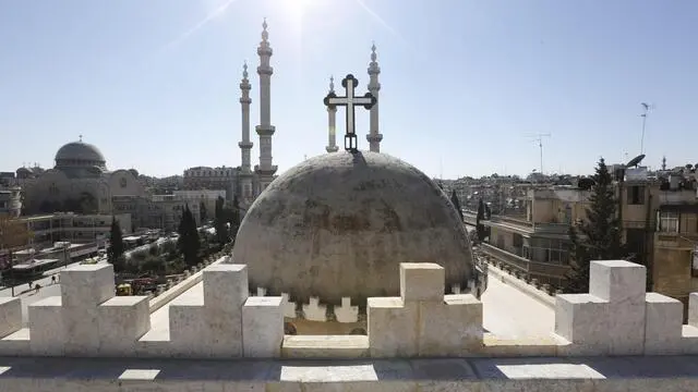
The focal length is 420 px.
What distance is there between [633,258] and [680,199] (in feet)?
14.7

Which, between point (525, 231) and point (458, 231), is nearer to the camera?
point (458, 231)

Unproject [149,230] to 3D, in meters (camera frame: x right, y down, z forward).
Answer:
(-34.31, 5.92, 71.94)

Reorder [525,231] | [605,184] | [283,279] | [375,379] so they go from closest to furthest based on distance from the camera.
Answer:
[375,379]
[283,279]
[605,184]
[525,231]

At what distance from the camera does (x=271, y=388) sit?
402 cm

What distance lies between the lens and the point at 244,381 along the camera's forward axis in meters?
4.02

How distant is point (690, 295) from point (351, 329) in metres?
5.62

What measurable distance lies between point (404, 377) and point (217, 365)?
6.30 ft

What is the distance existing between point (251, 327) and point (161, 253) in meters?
52.2

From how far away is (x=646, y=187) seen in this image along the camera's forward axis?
26312mm

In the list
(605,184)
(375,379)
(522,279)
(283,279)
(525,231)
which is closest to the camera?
(375,379)

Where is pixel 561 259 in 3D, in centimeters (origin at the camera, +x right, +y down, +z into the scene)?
(1482, 446, 2916)

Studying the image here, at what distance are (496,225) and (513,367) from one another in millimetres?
33524

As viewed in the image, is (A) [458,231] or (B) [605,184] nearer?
(A) [458,231]

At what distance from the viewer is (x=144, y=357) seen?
4484 millimetres

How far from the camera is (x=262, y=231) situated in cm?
996

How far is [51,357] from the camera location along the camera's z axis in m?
4.53

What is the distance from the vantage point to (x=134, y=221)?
72.9 metres

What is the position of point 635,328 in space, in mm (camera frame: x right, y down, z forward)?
(3100, 1435, 4520)

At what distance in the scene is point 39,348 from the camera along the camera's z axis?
456cm

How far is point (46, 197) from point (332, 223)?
82852 mm

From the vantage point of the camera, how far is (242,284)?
448 cm

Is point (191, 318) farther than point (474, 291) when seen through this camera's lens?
No
